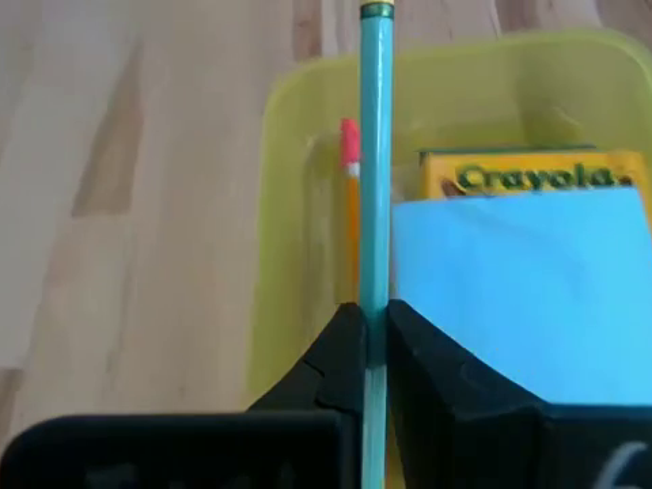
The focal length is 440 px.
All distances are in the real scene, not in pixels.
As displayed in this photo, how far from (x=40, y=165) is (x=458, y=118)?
0.704 ft

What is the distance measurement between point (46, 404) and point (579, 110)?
25.6 cm

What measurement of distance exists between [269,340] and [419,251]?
7.3 centimetres

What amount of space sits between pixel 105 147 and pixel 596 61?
0.23 m

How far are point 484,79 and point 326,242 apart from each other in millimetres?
97

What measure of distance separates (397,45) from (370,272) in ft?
0.54

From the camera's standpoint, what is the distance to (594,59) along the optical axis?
0.17 meters

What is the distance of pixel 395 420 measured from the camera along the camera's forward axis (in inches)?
3.29

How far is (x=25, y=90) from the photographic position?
258mm

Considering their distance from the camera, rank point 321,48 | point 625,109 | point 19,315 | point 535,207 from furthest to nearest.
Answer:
point 321,48
point 19,315
point 625,109
point 535,207

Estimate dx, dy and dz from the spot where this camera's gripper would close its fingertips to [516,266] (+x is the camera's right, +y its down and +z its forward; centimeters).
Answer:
(4.6, -1.2, 2.5)

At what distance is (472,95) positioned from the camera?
0.20 metres

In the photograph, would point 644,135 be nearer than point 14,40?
Yes

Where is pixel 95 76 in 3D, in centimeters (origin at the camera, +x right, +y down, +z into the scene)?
(-13.1, -9.5, 25.1)

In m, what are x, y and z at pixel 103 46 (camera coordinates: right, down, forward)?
(-0.131, -0.116, 0.260)

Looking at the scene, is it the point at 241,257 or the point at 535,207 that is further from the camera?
the point at 241,257

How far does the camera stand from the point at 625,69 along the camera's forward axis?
0.541 feet

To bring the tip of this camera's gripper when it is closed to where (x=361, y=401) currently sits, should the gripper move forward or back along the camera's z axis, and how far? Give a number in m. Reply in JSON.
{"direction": "back", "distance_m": 0.046}

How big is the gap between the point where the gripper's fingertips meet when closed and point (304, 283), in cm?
7.7

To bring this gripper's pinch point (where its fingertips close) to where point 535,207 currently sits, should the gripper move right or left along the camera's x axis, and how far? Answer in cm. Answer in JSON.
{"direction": "right", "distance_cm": 5.5}

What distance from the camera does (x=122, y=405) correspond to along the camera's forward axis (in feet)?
0.58

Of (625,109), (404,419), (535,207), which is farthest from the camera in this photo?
(625,109)

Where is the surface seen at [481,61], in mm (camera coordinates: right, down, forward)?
(64, -76, 182)

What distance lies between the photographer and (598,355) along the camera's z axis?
0.12m

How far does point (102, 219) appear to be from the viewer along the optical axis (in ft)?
0.70

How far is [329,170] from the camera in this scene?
0.658 ft

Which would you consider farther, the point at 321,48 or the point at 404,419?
the point at 321,48
